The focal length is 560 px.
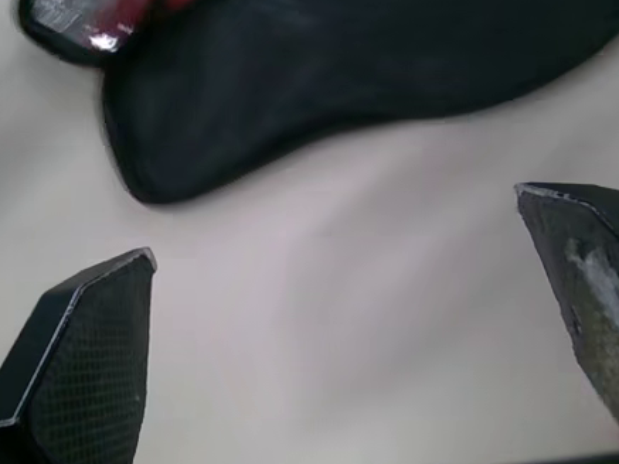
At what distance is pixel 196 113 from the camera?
0.810ft

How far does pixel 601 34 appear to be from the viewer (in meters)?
0.225

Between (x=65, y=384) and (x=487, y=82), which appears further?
(x=487, y=82)

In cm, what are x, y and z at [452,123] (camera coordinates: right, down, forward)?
(5.7, -4.3, 22.4)

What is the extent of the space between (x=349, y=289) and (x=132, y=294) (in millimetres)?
112

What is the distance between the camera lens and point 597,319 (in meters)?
0.080

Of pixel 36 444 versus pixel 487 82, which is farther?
pixel 487 82

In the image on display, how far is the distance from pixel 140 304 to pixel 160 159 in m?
0.153

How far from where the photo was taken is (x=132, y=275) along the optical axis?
93 millimetres

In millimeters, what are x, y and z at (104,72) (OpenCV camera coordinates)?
(-104, -81, 273)

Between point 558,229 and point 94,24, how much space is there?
275mm

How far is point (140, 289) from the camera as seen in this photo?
9.7 cm

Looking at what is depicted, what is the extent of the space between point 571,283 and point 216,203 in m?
0.161

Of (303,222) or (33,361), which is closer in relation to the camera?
(33,361)

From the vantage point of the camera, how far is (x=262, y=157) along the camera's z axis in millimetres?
226

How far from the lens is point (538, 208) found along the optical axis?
0.095m

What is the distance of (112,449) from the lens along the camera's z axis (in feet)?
0.251

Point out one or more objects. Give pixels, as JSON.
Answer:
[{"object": "case", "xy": [400, 0]}]
